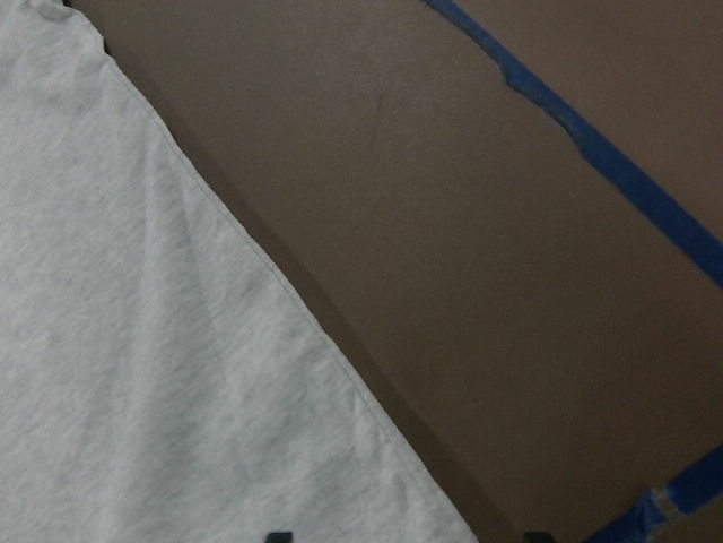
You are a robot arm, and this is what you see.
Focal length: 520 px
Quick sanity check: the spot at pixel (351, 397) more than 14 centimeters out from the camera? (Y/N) Y.
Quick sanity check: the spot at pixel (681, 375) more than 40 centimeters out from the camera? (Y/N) N.
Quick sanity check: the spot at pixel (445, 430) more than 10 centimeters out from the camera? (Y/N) Y.
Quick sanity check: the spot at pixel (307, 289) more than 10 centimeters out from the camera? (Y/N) Y.
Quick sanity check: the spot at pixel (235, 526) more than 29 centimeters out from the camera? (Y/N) N.
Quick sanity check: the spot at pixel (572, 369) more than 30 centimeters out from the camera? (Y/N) N.
